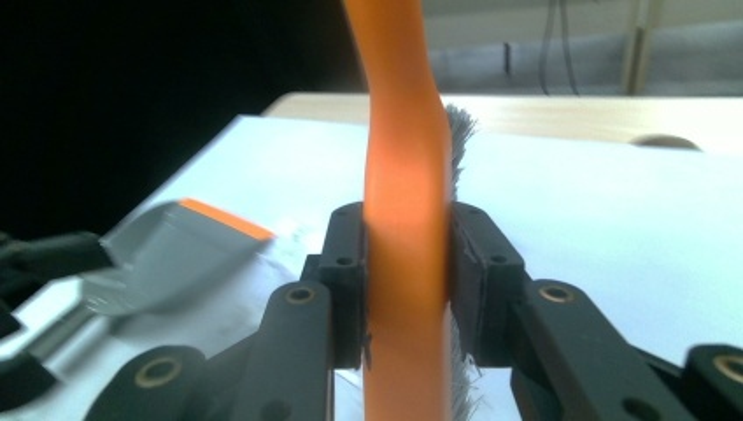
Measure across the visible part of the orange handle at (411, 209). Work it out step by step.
True span ~ 2.0 cm
Edge pixels: (363, 212), (447, 207)
Span in pixels = sqrt((447 - 363)**2 + (212 - 207)**2) = 84 px
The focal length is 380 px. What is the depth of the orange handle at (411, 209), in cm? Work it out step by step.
Depth = focal length * true span / span in pixels = 380 * 2.0 / 84 = 9.0 cm
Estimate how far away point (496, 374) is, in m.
0.23
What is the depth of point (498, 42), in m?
1.36
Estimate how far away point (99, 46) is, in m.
0.96
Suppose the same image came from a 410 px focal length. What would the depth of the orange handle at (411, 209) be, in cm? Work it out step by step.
Depth = focal length * true span / span in pixels = 410 * 2.0 / 84 = 9.8 cm
